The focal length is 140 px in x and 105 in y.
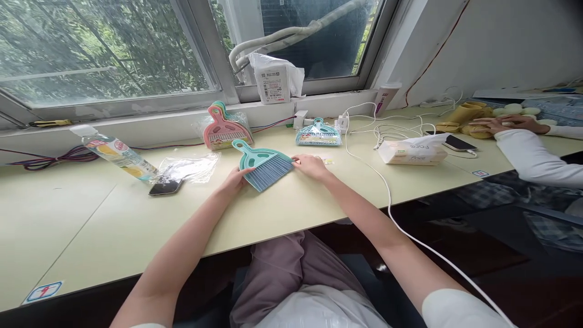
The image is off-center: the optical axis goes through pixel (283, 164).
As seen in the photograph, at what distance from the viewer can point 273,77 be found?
21.14 inches

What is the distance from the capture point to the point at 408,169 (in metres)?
0.435

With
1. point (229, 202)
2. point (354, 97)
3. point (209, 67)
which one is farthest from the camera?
point (354, 97)

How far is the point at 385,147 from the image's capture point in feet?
1.551

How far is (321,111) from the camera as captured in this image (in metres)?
0.694

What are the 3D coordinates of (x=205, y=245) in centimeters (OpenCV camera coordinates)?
(-15.2, 20.8, 28.1)

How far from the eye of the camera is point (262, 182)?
0.399 m

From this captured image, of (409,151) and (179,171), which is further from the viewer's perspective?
(179,171)

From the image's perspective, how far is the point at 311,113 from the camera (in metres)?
0.685

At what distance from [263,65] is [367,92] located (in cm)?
51.8

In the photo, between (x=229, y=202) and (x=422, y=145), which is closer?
(x=229, y=202)

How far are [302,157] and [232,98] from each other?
0.492m

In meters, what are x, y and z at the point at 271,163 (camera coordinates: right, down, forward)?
(-0.036, -0.004, 0.436)

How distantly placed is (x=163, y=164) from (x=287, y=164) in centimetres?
41.9

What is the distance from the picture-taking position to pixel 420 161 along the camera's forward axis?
0.435 m

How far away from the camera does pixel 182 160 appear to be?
1.628 ft

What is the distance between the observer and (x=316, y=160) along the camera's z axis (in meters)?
0.396

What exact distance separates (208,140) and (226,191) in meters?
0.313

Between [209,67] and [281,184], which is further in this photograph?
[209,67]

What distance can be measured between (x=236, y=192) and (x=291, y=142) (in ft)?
1.143

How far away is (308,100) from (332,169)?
1.492ft

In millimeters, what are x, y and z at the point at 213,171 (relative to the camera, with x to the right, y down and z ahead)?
(-222, 28, 456)

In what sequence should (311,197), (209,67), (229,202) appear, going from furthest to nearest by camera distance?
1. (209,67)
2. (311,197)
3. (229,202)
